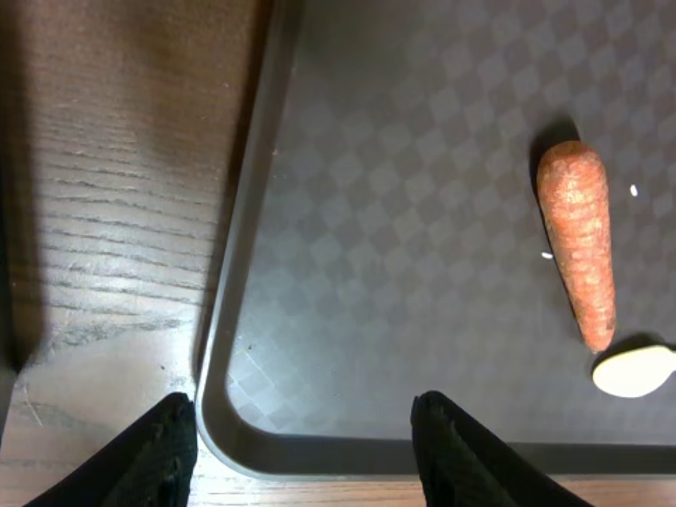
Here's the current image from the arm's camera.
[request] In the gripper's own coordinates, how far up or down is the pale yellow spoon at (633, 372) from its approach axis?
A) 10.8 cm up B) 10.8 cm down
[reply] B
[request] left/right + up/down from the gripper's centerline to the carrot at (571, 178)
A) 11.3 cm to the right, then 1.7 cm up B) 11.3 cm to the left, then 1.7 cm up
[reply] A
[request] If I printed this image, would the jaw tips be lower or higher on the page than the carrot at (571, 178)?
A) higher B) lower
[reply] B
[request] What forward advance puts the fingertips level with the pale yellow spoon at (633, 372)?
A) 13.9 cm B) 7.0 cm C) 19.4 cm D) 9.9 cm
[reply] A
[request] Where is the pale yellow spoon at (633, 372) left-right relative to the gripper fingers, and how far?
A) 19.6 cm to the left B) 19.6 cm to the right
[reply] B
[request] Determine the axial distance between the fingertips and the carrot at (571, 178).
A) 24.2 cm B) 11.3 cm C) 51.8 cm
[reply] B
